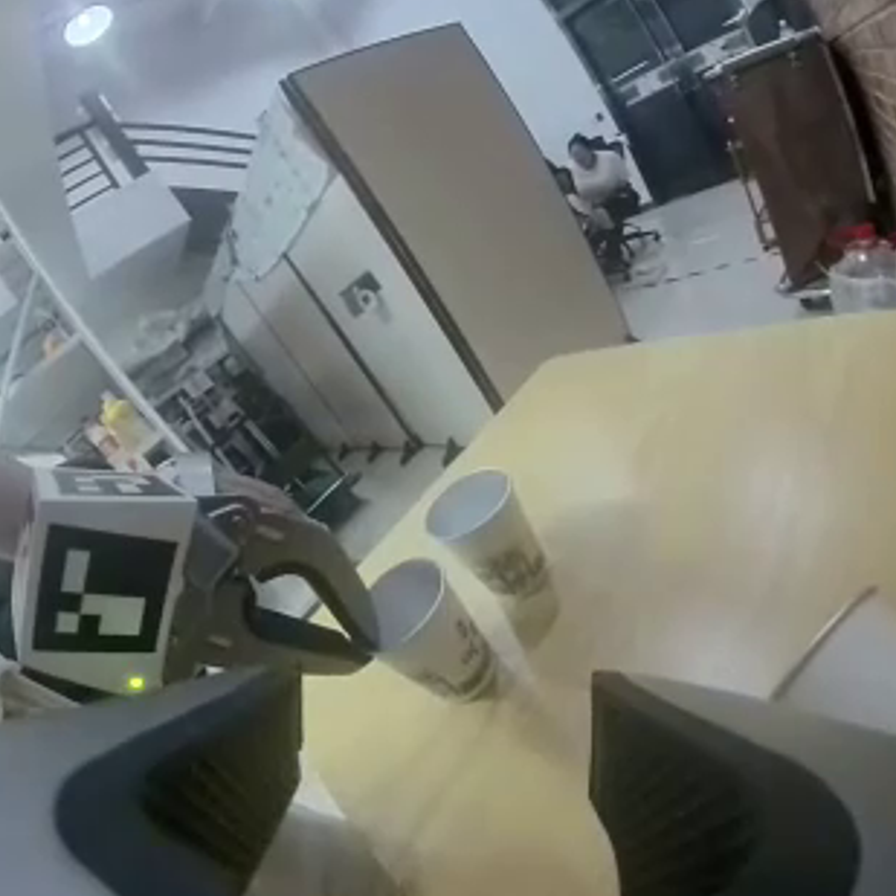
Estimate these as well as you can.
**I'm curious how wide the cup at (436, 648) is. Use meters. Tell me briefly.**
I'd put it at 0.057 metres.

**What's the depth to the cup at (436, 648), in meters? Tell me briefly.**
Estimated at 0.252 metres.

